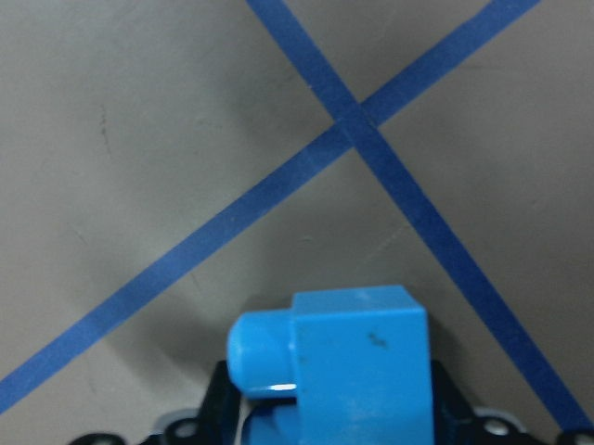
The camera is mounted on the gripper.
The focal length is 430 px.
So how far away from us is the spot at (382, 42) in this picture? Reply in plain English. Approximately 148 mm.
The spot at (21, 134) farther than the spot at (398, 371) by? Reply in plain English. Just about 31 mm.
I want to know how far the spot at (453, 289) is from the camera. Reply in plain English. That's 159 mm.
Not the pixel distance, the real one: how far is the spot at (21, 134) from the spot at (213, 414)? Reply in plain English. 119 mm
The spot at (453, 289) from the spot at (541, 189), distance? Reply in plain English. approx 47 mm
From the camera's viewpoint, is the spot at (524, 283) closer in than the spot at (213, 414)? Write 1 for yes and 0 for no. 0
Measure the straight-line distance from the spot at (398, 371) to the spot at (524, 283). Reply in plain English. About 65 mm, straight-line.
